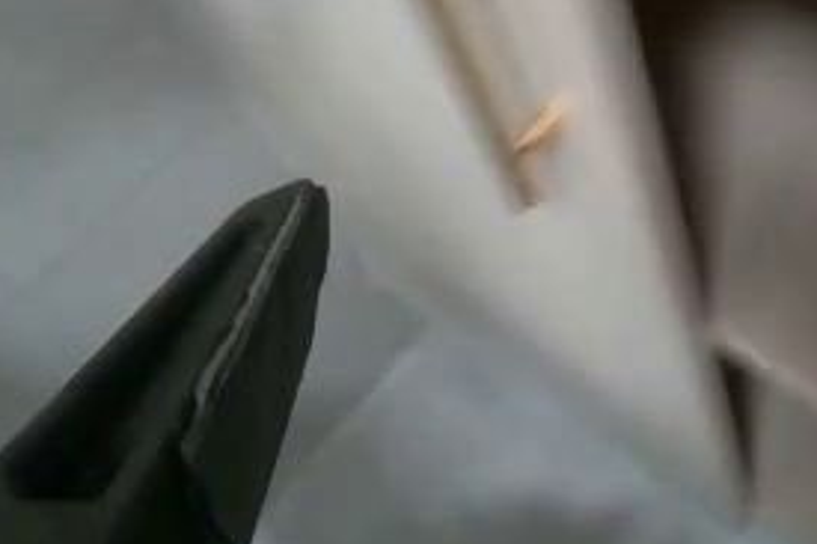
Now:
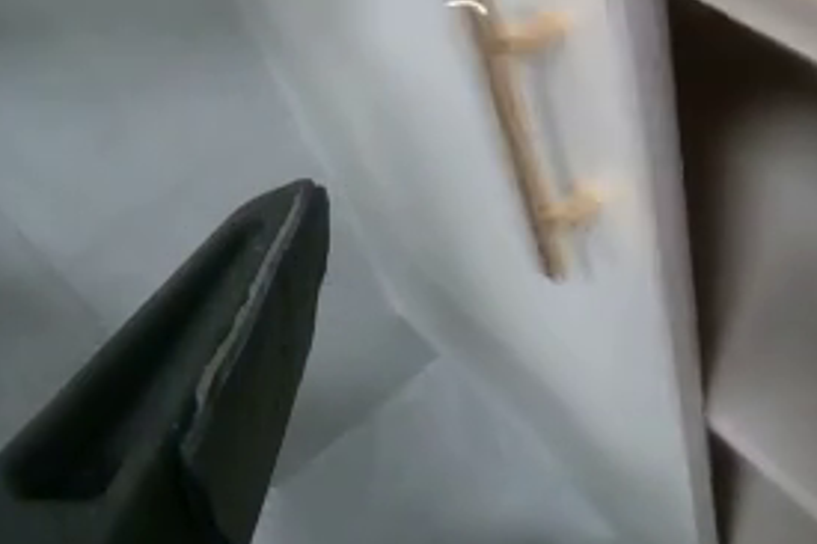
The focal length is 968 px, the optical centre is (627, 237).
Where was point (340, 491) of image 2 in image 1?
[345, 485]
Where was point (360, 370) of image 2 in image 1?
[351, 359]
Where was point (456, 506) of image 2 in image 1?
[462, 479]
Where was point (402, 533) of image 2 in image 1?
[414, 514]
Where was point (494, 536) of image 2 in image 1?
[505, 501]
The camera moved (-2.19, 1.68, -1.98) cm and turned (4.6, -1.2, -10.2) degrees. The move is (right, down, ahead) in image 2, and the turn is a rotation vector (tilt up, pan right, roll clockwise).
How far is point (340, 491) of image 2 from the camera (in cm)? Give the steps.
Same point in image 1: (345, 485)
Lens distortion: small
Corrected for the turn = (345, 485) rotated by (-4.6, 1.2, 10.2) degrees = (314, 514)
Shift in x = 314 − 340 = -26 px
Pixels from centre = 314 − 627 = -313 px
Depth = (focal length × move right − pixels from centre × move ahead) ÷ shift = (968 × (-2.19) − (-313) × (-1.98)) ÷ (-26) = (-2119.92 − 619.74) ÷ (-26) = -2739.66 ÷ (-26) = 105.4 cm
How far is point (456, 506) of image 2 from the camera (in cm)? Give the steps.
Same point in image 1: (462, 479)
Lens distortion: small
Corrected for the turn = (462, 479) rotated by (-4.6, 1.2, 10.2) degrees = (431, 530)
Shift in x = 431 − 456 = -25 px
Pixels from centre = 431 − 627 = -196 px
Depth = (focal length × move right − pixels from centre × move ahead) ÷ shift = (968 × (-2.19) − (-196) × (-1.98)) ÷ (-25) = (-2119.92 − 388.08) ÷ (-25) = -2508 ÷ (-25) = 100.3 cm
